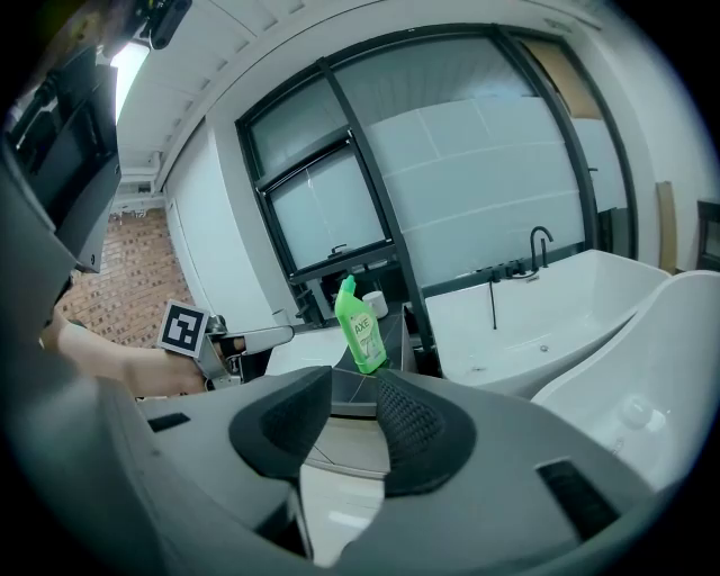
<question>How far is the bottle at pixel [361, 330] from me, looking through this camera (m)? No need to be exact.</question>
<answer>~0.37m.</answer>
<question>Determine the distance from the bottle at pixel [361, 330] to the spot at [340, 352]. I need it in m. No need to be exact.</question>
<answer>~0.20m.</answer>
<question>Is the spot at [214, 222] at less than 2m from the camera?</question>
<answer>Yes.</answer>
